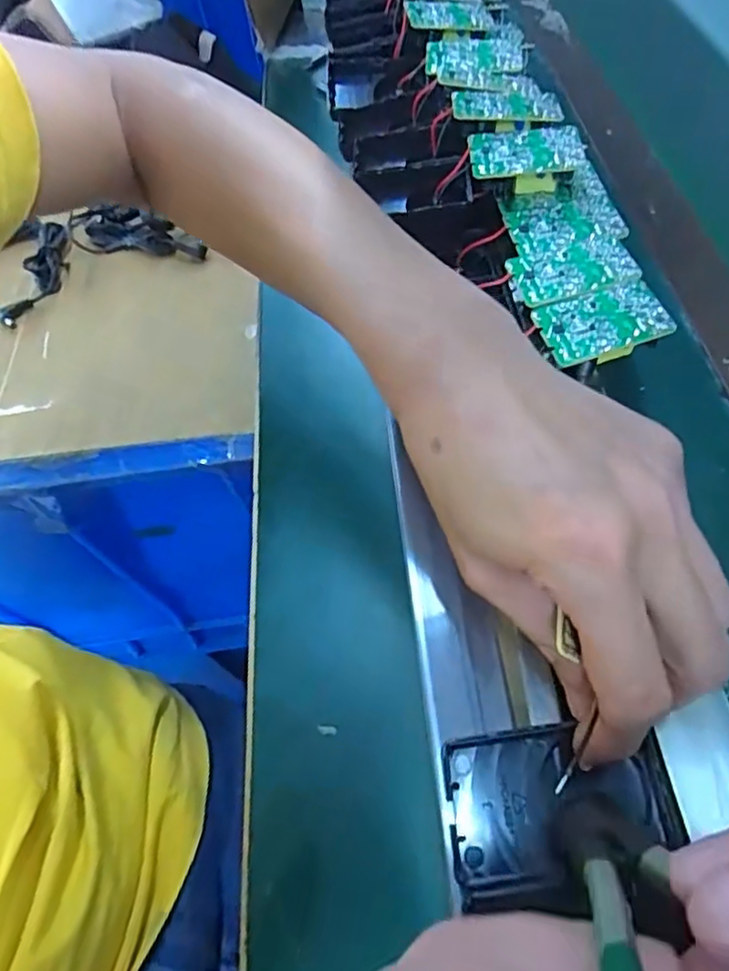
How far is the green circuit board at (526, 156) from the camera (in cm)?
36.2
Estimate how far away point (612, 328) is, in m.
0.31
